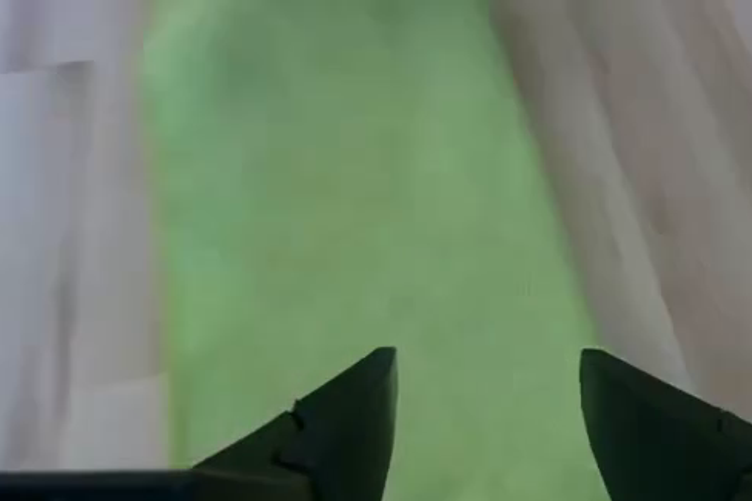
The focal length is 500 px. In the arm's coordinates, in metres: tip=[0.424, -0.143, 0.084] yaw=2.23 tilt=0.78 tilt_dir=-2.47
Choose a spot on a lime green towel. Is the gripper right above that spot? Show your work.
Lime green towel: pixel (362, 232)
Spot straight below the gripper: (476, 421)
Gap right in the image ≈ -0.043 m
Gap up in the image ≈ 0.072 m
Image right, in the arm's axes = (cos(yaw), sin(yaw)) = (cos(2.23), sin(2.23)) = (-0.612, 0.790)
Image up, in the arm's axes = (-sin(yaw), cos(yaw)) = (-0.790, -0.612)
Move = gap right × image right + gap up × image up = -0.043 × (-0.612, 0.790) + 0.072 × (-0.790, -0.612) = (-0.031, -0.078) m
New position = tip + move = (0.424, -0.143) + (-0.031, -0.078) = (0.393, -0.221) m
Distance to move = √((-0.031)² + (-0.078)²) = 0.084 m
Lined up (within 0.02 m)? 0.084 ≥ 0.02, so no
